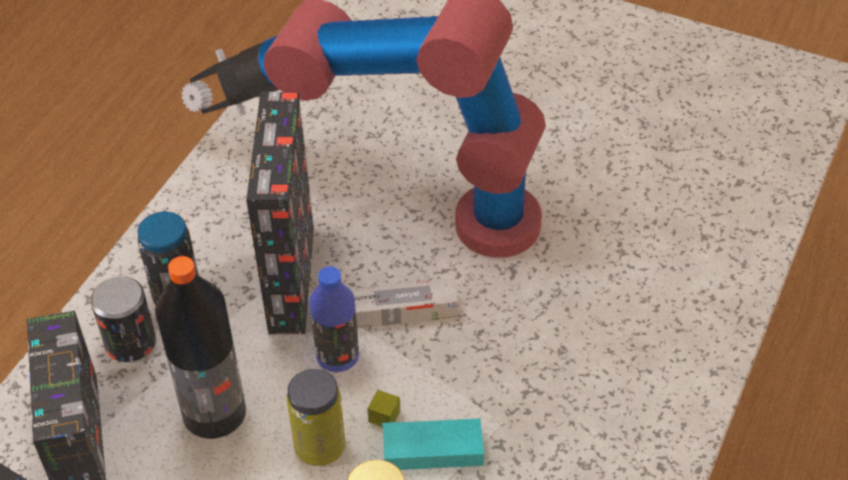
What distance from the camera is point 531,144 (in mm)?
1936

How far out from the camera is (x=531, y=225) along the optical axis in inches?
80.91

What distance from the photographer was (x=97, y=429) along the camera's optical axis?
1816mm

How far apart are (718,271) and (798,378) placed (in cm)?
85.6

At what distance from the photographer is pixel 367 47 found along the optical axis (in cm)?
188.5

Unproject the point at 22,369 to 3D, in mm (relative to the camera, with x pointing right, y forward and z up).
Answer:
(-568, 1935, -183)

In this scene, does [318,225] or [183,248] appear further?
[318,225]

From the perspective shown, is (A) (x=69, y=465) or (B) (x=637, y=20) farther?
(B) (x=637, y=20)

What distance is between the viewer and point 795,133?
222.6 centimetres

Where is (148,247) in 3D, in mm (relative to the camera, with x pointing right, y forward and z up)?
(-381, 1893, -10)

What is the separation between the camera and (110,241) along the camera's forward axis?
306.4cm

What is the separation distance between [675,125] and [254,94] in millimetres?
696

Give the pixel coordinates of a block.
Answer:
[383,408]

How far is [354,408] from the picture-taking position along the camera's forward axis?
1.88 meters

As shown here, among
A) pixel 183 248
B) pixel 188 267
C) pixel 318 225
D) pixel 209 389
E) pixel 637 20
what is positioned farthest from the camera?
pixel 637 20

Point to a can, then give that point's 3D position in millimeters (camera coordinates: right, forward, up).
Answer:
(123,319), at (-410, 1865, -108)

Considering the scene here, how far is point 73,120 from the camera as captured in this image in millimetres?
3324

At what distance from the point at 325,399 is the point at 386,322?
264mm

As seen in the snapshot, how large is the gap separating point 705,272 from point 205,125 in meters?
1.62
